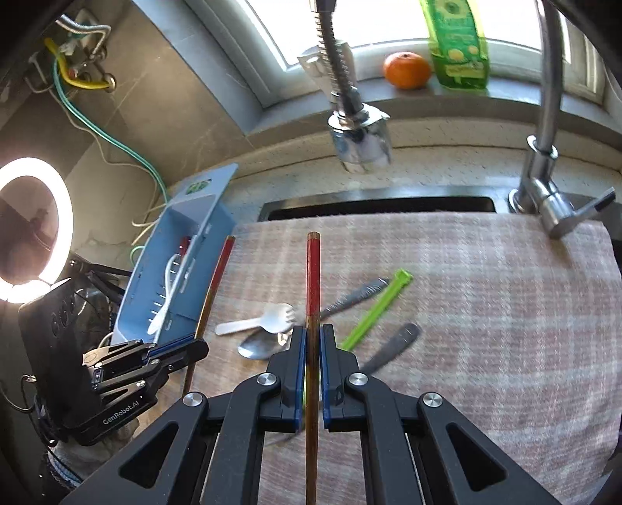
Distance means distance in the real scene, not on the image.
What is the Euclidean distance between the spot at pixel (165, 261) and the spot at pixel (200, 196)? 15.8cm
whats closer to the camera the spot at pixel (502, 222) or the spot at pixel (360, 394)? the spot at pixel (360, 394)
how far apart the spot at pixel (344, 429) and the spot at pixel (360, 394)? 1.4cm
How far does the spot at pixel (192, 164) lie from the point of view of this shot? 47.9cm
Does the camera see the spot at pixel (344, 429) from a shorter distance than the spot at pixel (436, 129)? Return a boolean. true
